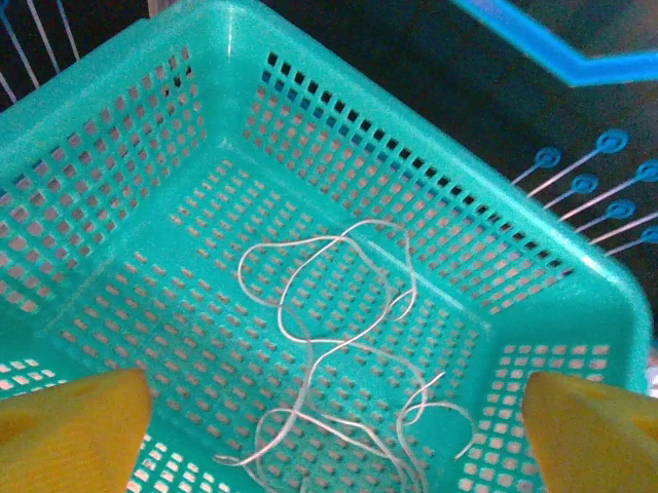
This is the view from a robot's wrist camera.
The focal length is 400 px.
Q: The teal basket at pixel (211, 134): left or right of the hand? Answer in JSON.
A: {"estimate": "left"}
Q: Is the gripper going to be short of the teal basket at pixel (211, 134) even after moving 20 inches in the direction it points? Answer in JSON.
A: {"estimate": false}
